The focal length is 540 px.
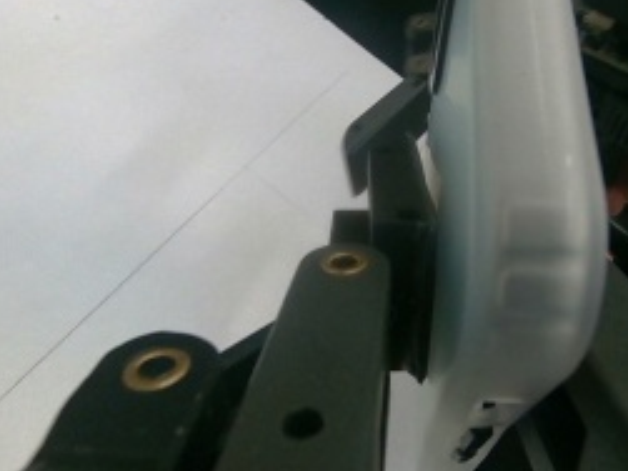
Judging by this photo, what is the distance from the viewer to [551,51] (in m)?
0.063

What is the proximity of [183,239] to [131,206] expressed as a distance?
0.098 ft

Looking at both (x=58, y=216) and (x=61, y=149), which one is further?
(x=61, y=149)

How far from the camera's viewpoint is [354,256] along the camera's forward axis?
0.082 meters

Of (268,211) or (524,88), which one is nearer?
(524,88)

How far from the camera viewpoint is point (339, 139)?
0.412 m

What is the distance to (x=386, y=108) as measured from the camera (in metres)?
0.183

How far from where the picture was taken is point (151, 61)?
0.360 metres

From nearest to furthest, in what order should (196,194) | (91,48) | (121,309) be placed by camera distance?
(121,309) → (196,194) → (91,48)

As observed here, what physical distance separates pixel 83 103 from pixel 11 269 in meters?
0.112

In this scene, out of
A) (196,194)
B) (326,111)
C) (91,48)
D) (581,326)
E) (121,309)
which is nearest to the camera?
(581,326)

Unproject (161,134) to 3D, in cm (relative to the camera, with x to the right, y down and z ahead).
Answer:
(-8.6, -5.9, 32.7)

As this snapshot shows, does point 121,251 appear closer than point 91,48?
Yes

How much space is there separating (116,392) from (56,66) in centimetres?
30.4

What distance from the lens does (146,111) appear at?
0.331m

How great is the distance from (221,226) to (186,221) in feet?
0.062

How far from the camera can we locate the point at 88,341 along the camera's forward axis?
0.235 m

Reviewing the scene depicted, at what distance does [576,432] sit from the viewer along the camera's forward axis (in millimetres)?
63

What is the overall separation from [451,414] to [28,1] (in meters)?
0.361

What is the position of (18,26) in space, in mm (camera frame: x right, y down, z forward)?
(-163, -117, 325)

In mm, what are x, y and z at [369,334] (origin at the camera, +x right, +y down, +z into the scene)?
(7, 12, 66)

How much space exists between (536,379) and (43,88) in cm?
31.1

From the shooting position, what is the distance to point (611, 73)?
17.1 centimetres
